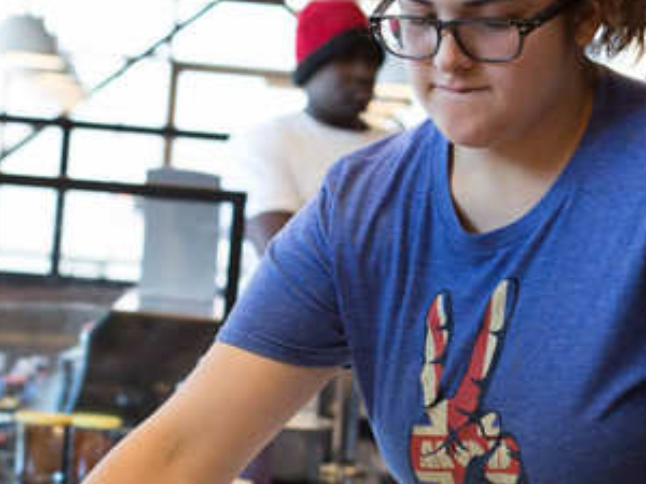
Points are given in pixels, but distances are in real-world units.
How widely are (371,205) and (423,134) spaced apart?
0.11 metres

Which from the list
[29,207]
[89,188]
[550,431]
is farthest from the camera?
[29,207]

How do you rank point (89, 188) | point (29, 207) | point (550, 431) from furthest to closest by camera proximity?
point (29, 207)
point (89, 188)
point (550, 431)

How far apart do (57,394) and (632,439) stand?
201 centimetres

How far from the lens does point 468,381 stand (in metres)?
1.62

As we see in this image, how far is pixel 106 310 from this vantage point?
11.1 feet

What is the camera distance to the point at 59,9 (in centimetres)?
1372

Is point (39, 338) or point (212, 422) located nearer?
point (212, 422)

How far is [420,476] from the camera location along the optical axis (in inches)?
65.8

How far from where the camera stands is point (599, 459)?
1.57 metres

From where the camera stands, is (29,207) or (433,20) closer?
(433,20)

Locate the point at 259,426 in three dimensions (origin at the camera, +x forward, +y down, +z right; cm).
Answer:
(179, 19, -7)

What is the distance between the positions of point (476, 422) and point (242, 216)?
170cm

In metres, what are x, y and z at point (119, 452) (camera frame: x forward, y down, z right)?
(1.74, 0.21, -0.21)

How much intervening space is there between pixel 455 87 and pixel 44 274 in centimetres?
211

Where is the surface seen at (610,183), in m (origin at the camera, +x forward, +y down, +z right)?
(1.61, -0.06, 0.28)

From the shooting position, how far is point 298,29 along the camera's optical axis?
174 inches

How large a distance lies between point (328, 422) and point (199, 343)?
0.37 metres

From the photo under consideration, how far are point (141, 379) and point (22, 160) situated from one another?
9.98m

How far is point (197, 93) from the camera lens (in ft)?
46.2

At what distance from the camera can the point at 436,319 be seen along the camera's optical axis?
166 centimetres

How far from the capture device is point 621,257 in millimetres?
1570

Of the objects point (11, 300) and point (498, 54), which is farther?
point (11, 300)
